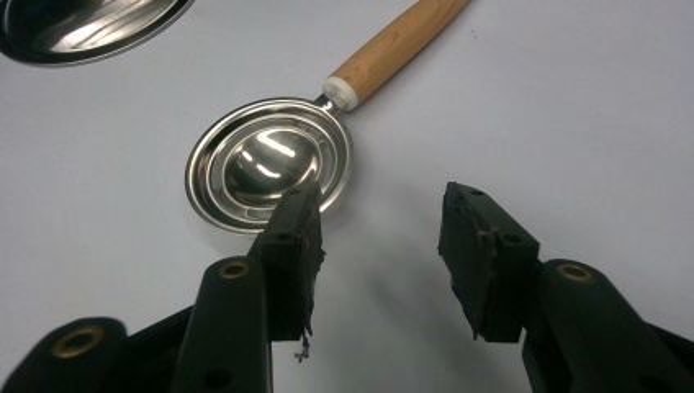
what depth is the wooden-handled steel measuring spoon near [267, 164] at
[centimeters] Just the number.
15.8

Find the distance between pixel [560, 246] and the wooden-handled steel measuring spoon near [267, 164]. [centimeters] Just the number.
12.5

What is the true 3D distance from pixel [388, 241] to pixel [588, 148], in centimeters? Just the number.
10.1

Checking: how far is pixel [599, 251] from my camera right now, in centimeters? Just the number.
13.7

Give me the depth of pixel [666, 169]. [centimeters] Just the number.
15.1

